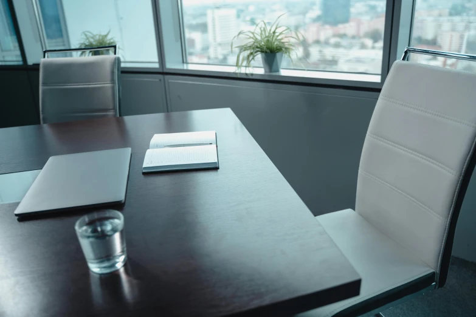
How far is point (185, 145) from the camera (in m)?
1.264
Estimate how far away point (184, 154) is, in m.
1.186
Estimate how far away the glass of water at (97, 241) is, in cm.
68.4
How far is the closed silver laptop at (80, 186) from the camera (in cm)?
101.0
